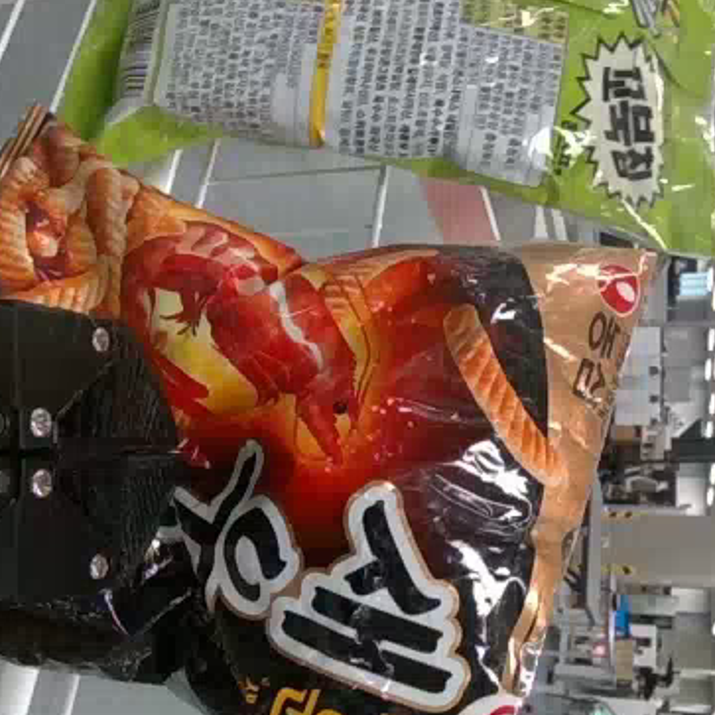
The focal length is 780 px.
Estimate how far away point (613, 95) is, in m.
0.258
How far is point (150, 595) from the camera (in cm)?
17.6
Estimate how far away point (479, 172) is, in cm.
25.4
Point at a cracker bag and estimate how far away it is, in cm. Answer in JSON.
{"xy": [560, 93], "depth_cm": 25.3}
